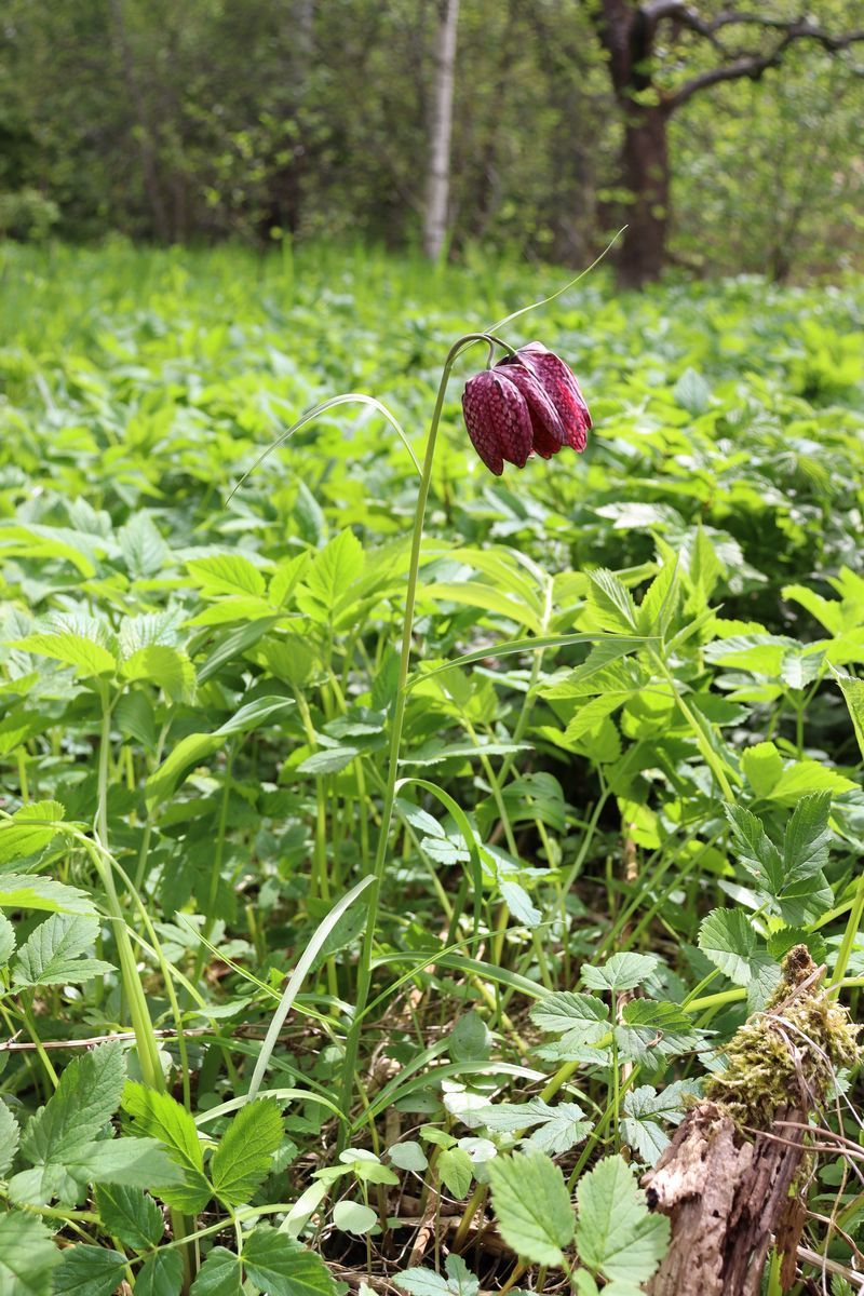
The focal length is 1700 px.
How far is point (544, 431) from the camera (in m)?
0.546
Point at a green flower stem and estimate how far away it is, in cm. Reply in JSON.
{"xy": [397, 734], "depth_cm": 55.8}
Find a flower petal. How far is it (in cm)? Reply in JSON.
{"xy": [557, 390], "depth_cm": 55.1}
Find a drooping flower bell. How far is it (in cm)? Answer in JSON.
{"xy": [525, 408], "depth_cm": 53.7}
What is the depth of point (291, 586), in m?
0.669
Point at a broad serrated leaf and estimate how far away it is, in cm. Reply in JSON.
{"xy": [70, 1123], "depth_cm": 48.6}
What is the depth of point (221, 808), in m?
0.667
